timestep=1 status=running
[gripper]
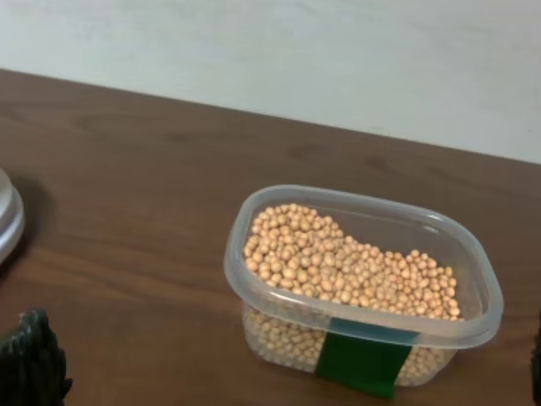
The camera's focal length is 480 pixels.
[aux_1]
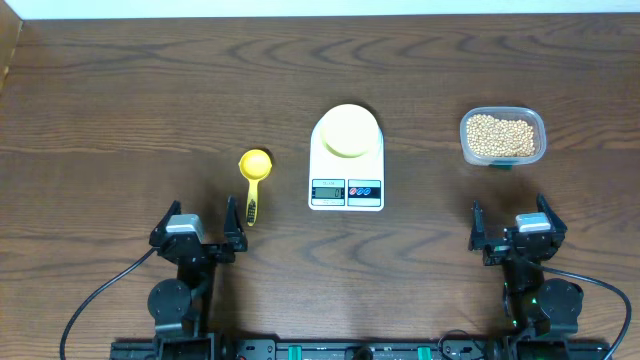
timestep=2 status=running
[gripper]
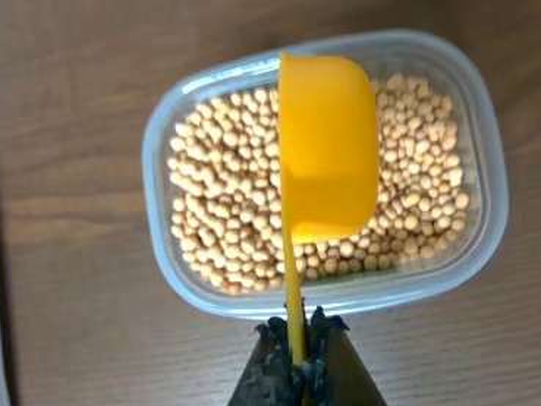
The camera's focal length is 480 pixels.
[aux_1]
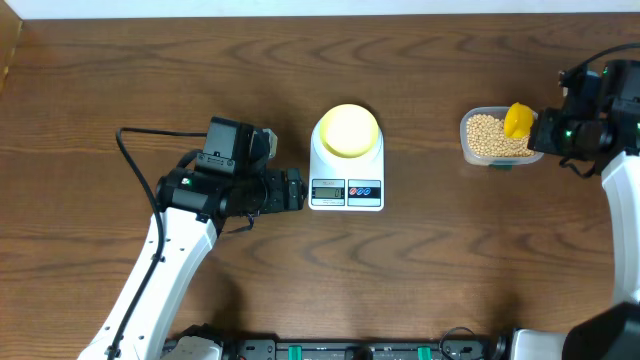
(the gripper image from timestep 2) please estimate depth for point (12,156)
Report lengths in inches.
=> Roughly 13.1 inches.
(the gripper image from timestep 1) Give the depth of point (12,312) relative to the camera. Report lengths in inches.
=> Roughly 12.0 inches.
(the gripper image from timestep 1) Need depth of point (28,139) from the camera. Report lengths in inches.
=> Roughly 19.2 inches.
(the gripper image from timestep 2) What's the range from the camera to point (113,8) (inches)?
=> Roughly 12.5 inches.
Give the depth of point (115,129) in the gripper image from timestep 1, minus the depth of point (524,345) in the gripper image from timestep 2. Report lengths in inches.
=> 10.7 inches.
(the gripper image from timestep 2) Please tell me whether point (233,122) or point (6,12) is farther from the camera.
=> Point (6,12).
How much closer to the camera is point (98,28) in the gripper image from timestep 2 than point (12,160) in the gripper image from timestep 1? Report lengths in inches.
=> 5.1 inches.
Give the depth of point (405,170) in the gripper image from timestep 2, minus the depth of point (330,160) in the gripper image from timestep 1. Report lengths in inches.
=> -11.9 inches.
